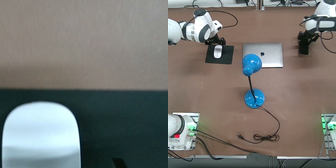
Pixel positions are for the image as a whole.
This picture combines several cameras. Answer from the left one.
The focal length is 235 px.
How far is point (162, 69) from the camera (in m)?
0.19
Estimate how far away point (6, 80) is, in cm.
18.3
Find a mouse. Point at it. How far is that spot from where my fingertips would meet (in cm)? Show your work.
Where the fingertips would meet: pixel (42, 163), depth: about 16.4 cm
Mouse: pixel (42, 160), depth: about 17.2 cm
Ahead = object depth - fingertip depth = 17.2 - 16.4 = 0.8 cm
Right of the fingertips: about -0.1 cm
Down from the fingertips: about 0.0 cm
Total distance = sqrt(ahead^2 + right^2 + down^2) = sqrt(0.8^2 + (-0.1)^2 + 0.0^2) = 0.8 cm
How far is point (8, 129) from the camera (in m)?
0.17
